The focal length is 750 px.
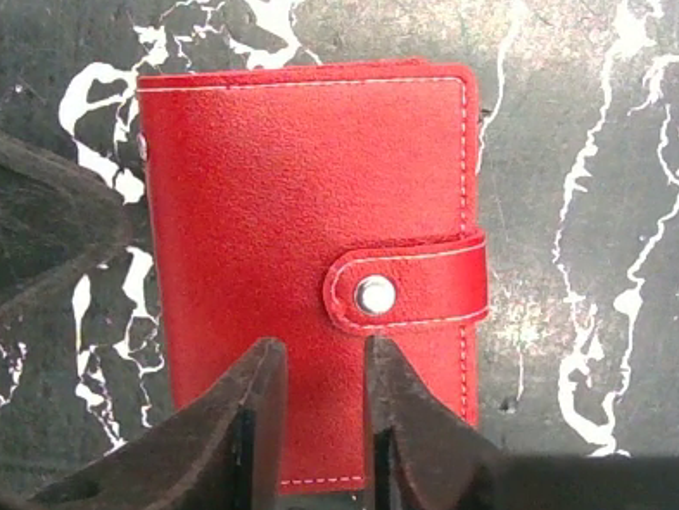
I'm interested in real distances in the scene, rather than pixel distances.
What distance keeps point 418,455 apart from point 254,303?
0.10 m

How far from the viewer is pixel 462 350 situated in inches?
7.22

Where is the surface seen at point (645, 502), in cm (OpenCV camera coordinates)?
(1.3, 1.1, 3.2)

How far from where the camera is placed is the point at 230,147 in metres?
0.17

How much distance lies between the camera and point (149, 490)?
7.5cm

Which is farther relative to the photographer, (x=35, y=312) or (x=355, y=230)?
(x=35, y=312)

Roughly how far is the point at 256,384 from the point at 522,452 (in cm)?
10.9

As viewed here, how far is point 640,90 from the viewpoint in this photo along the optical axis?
0.19 m

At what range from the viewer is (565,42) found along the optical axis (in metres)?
0.18

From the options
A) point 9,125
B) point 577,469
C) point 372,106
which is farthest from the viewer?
point 9,125

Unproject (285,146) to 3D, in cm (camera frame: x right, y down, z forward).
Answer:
(-1.2, -2.5, 17.1)

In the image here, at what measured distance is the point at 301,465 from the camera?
0.19m

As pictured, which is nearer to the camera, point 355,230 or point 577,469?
point 577,469

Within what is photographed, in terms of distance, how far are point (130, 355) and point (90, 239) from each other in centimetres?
7.1

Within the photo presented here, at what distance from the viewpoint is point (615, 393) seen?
204 millimetres

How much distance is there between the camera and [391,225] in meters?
0.17

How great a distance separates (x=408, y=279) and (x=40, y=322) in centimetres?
10.1

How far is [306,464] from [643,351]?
9.6 centimetres

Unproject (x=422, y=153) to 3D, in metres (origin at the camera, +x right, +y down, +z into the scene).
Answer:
(0.019, -0.023, 0.172)

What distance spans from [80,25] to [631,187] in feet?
0.48

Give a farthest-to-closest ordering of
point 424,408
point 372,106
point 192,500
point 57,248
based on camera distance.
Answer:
point 372,106
point 57,248
point 424,408
point 192,500

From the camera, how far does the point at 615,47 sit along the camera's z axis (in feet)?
0.61

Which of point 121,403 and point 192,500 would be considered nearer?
point 192,500
